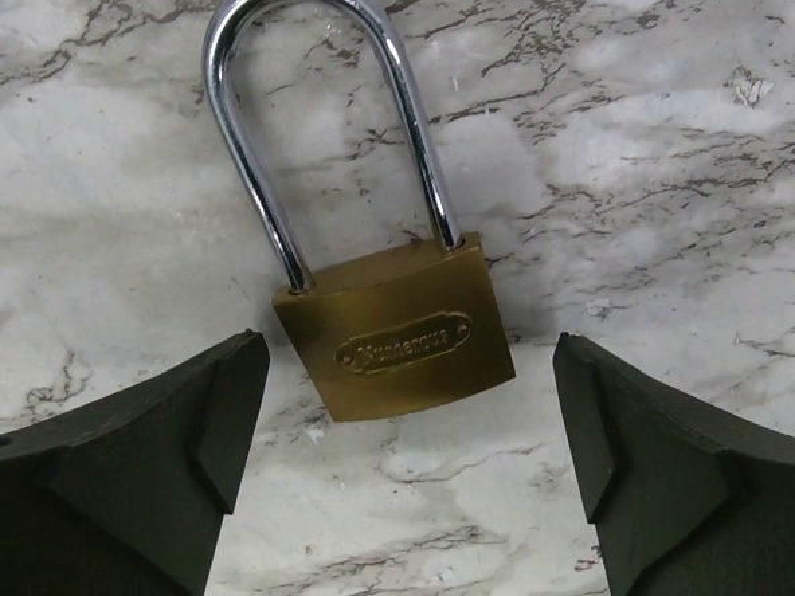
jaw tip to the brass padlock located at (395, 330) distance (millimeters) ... 12
